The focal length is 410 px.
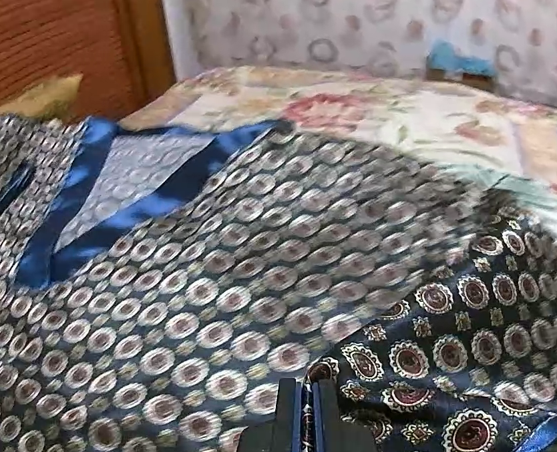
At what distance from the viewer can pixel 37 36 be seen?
95.6 cm

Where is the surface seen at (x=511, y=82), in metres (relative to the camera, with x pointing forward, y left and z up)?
(1.733, -1.115, 0.751)

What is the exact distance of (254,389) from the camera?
0.19 m

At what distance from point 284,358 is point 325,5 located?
2088 millimetres

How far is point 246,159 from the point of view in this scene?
0.34 m

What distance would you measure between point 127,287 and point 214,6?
2.25 m

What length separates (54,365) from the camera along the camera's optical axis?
8.20 inches

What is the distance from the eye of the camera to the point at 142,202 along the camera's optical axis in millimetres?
335

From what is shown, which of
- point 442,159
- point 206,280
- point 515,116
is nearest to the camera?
point 206,280

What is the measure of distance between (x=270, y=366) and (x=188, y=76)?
2.38 meters

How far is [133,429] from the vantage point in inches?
6.82

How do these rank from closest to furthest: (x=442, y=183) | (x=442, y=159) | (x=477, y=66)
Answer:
1. (x=442, y=183)
2. (x=442, y=159)
3. (x=477, y=66)

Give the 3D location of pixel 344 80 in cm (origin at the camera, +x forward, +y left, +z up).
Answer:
(142.5, -23.0, 53.1)

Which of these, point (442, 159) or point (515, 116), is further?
point (515, 116)

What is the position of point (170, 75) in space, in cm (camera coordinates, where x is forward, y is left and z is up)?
(201.6, 56.0, 79.5)

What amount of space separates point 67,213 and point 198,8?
2186 millimetres

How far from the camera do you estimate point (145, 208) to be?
1.072 ft

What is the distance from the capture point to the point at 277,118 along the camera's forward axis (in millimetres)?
1178

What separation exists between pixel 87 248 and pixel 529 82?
2.08 meters

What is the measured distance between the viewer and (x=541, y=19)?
4.917 feet

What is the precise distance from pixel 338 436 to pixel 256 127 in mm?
309

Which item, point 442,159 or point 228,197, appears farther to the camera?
point 442,159

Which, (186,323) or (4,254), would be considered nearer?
(186,323)
